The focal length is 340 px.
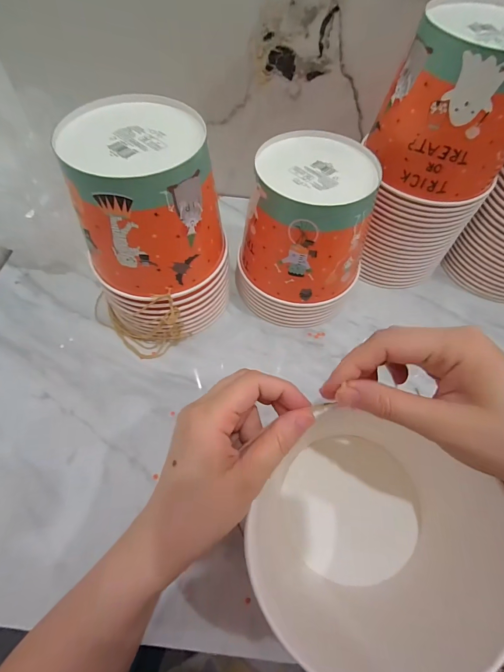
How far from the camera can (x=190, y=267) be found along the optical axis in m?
0.356

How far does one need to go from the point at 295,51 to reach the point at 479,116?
0.241 meters

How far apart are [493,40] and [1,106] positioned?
0.589m

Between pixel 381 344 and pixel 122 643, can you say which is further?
pixel 122 643

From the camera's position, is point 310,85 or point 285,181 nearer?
point 285,181

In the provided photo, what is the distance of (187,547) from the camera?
20.2cm

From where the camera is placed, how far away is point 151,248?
31.6 centimetres

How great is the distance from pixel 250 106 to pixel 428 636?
62.2cm

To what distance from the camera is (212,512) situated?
203 mm

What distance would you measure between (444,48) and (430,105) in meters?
0.041

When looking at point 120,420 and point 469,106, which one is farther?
point 120,420

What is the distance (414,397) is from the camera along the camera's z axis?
193 millimetres

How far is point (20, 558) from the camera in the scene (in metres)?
0.315

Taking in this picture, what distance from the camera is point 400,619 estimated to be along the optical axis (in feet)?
0.950

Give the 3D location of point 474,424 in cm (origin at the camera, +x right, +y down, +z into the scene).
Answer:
(11.7, 4.7, 17.7)

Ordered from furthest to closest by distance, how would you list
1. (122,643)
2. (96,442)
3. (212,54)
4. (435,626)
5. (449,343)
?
(212,54), (96,442), (435,626), (122,643), (449,343)

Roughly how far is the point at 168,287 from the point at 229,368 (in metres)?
0.122

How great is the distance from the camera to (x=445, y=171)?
1.150 feet

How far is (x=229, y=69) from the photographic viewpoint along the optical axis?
44.1 cm

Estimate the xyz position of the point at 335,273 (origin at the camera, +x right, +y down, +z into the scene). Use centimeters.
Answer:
(9.6, -7.2, 38.6)

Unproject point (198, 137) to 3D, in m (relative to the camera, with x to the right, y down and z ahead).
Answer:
(-0.048, -0.176, 0.298)

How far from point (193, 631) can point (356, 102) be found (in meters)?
0.628

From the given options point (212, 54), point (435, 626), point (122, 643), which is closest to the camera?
point (122, 643)
